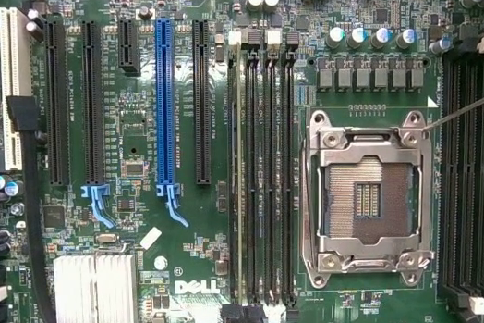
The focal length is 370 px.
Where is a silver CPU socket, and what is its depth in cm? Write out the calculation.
Location: (366, 177)
Opposite edges: (365, 128), (367, 272)
Span in pixels = sqrt((367 - 365)^2 + (272 - 128)^2) = 144 px
Real span ≈ 8.3 cm
Distance from the camera = focal length * real span / span in pixels = 370 * 8.3 / 144 = 21.3 cm
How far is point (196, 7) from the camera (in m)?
0.205
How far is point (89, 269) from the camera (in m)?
0.201
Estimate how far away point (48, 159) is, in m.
0.200
